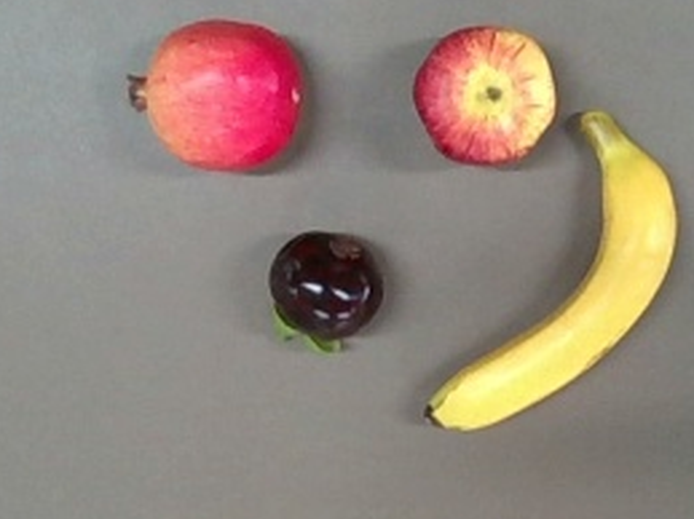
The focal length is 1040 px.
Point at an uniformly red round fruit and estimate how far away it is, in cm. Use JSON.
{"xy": [221, 84], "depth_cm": 50.4}
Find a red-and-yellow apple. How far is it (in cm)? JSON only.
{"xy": [483, 84], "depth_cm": 50.5}
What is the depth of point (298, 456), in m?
0.621
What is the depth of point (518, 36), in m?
0.504
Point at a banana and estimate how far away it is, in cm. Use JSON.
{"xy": [614, 295], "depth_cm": 55.4}
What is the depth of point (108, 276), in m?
0.597
